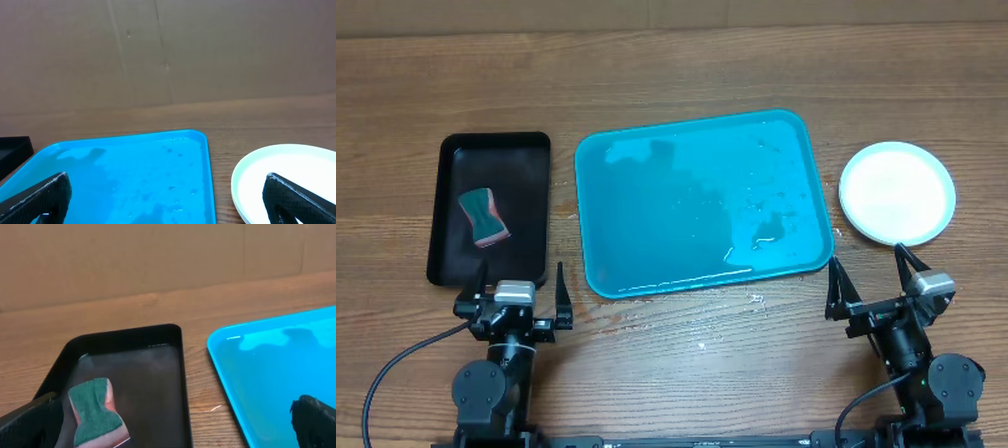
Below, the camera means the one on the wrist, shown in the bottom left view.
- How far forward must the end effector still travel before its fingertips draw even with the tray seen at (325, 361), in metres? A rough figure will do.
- Roughly 0.20 metres.
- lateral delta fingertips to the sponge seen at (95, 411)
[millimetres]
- My estimate is 95 millimetres to the left.
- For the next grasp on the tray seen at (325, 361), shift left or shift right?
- Pretty sure it's right.
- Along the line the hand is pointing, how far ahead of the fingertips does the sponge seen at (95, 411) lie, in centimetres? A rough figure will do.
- I'd say 13 centimetres.
